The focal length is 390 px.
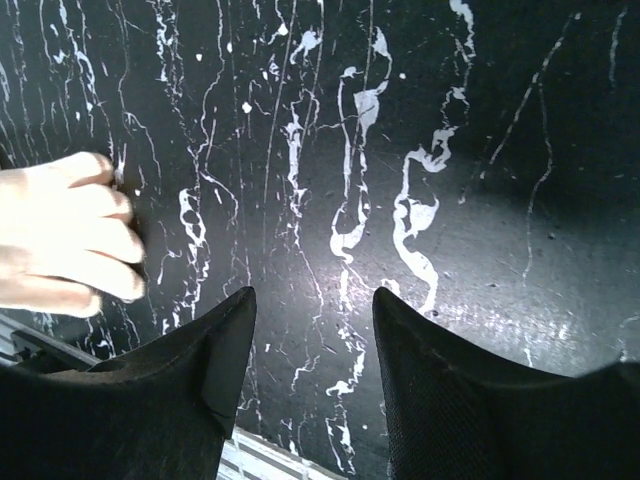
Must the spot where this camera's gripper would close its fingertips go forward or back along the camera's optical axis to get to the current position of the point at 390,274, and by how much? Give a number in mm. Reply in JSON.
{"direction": "forward", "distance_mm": 70}

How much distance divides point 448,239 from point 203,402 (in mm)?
149

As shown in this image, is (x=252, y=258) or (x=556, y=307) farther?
(x=252, y=258)

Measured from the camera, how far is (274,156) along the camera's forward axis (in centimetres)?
23.8

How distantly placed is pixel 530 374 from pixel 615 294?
12.8cm

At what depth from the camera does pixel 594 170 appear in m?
0.158

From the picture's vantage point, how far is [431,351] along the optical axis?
84mm

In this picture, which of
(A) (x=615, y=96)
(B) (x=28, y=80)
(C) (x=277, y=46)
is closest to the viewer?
(A) (x=615, y=96)

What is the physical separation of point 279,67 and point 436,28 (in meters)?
0.088

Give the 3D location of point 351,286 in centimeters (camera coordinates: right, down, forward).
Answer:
(1.8, 2.5, 23.5)

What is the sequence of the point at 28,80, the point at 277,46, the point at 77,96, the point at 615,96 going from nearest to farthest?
the point at 615,96
the point at 277,46
the point at 77,96
the point at 28,80

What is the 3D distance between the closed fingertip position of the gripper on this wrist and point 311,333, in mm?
119

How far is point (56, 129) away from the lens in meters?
0.355

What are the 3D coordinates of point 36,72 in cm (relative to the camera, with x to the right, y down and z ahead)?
(-25.5, -15.4, 34.8)

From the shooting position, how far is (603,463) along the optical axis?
0.034 m

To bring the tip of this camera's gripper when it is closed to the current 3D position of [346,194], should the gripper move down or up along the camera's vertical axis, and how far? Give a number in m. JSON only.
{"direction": "up", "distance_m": 0.047}

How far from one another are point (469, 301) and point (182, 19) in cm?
24.2

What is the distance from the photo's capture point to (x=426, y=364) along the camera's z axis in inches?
3.06

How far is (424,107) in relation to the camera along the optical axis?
18.6 cm

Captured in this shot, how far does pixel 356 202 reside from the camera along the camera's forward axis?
0.716ft

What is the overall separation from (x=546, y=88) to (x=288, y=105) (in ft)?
0.424

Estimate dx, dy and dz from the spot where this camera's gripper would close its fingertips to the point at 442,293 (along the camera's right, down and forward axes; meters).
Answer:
(0.067, 0.006, 0.057)

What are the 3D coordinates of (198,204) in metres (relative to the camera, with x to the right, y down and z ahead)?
(-0.089, -0.029, 0.284)

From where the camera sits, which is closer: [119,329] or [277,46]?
[277,46]

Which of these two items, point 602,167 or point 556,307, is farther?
point 556,307

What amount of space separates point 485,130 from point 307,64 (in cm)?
10.0

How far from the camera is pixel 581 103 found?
0.155m
